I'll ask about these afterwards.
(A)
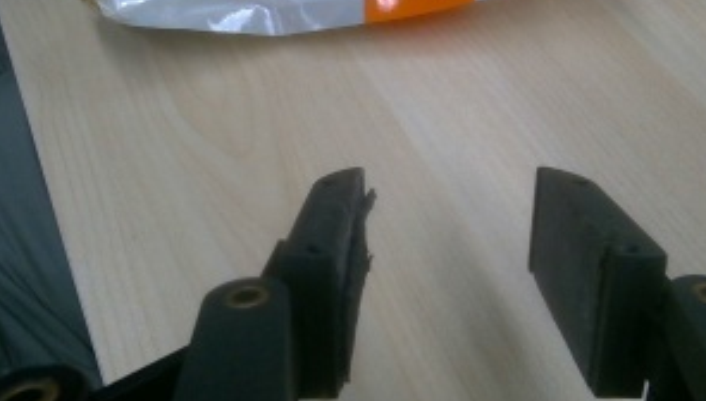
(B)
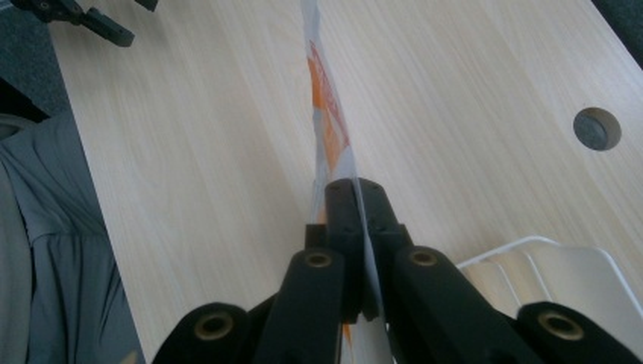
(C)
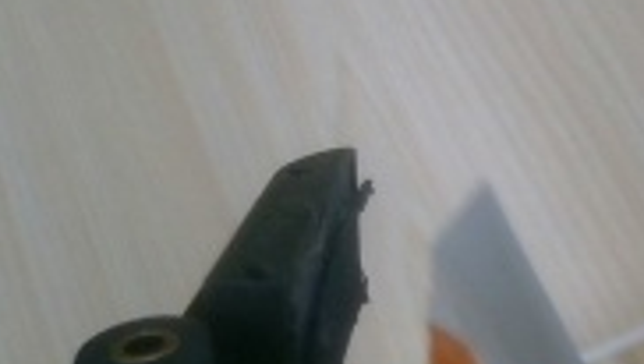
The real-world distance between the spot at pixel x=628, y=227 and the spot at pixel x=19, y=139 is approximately 26 centimeters.
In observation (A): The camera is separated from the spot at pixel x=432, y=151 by 16 centimeters.
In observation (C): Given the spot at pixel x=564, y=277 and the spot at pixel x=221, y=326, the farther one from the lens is the spot at pixel x=564, y=277.
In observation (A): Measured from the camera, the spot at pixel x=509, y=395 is 13 centimeters away.
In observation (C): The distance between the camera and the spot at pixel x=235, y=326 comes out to 7 centimeters.
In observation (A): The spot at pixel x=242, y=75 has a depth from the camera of 19 centimeters.
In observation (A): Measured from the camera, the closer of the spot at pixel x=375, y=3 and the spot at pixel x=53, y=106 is the spot at pixel x=375, y=3.
